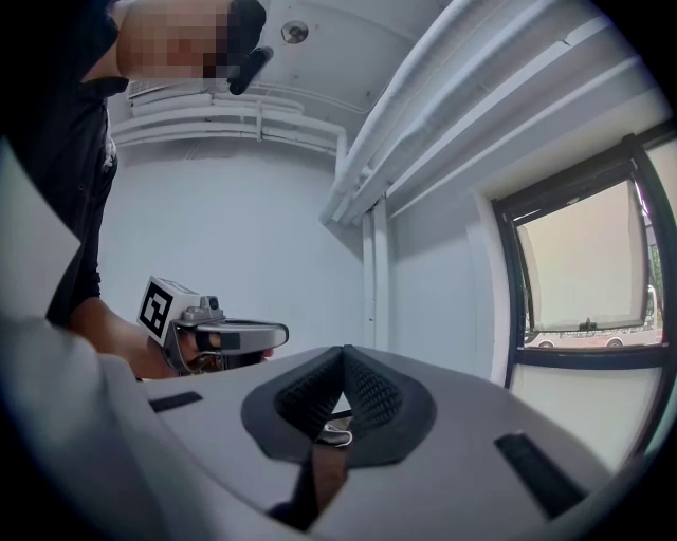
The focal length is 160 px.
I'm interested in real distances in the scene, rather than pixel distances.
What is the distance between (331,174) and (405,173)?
3.352ft

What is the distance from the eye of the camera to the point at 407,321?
3.590 feet

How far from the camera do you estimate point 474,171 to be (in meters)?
0.627

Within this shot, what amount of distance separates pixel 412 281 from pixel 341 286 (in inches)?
25.93

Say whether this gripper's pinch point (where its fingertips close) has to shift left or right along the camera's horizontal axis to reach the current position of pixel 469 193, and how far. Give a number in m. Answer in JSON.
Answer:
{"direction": "right", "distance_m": 0.696}

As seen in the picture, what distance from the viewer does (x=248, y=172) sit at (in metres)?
1.398

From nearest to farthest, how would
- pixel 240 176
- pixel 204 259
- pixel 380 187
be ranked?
pixel 380 187 → pixel 204 259 → pixel 240 176

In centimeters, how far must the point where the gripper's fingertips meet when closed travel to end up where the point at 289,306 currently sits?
132.2

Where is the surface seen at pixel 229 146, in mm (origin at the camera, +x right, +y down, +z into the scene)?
(-1286, -1416, 1361)

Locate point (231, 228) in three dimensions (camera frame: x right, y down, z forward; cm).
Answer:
(-98.9, -36.1, 126.8)

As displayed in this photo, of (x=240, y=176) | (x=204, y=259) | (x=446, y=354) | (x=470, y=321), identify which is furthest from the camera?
(x=240, y=176)

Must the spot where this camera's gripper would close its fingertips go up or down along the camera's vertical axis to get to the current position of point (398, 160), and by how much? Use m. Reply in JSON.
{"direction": "up", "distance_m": 0.654}

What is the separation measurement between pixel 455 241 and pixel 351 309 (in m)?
1.051

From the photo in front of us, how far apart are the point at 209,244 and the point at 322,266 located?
41.29 inches

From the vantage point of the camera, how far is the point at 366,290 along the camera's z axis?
1256 mm

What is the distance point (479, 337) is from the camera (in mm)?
585

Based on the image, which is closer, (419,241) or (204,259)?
(419,241)

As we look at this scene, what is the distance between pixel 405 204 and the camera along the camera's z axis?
118.3cm

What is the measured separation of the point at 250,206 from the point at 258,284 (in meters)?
0.754

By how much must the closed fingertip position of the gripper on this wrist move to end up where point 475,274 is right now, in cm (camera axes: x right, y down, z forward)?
(66.9, -2.5, 54.3)

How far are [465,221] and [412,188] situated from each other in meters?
0.521

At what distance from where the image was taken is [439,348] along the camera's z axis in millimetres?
808

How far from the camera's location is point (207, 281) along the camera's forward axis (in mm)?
1135

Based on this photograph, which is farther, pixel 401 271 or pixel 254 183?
pixel 254 183

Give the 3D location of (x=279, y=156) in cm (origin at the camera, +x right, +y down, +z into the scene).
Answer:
(-68.8, -127.1, 154.3)

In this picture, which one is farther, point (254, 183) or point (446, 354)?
point (254, 183)

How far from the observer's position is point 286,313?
130.5 cm
